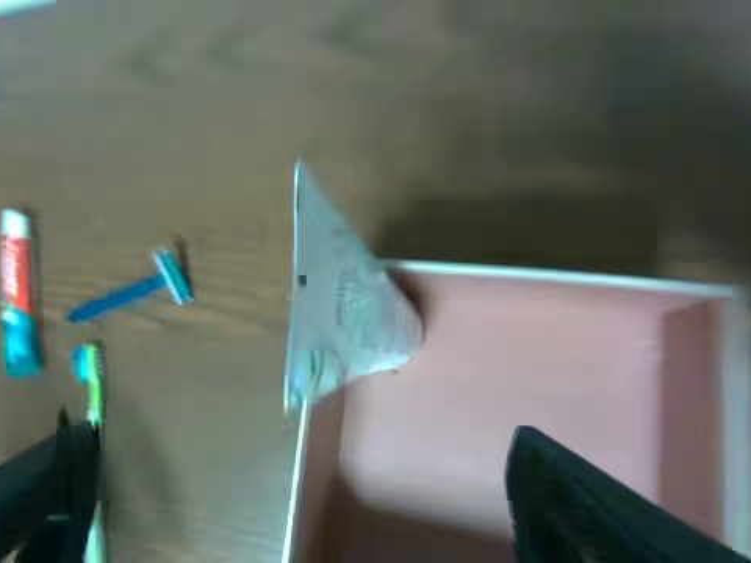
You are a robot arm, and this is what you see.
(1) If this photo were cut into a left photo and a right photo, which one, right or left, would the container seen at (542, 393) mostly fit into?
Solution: right
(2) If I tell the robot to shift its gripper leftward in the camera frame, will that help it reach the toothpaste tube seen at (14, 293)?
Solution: yes
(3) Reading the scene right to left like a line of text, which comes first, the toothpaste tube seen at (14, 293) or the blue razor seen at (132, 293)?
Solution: the blue razor
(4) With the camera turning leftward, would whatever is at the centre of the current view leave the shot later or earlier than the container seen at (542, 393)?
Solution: later
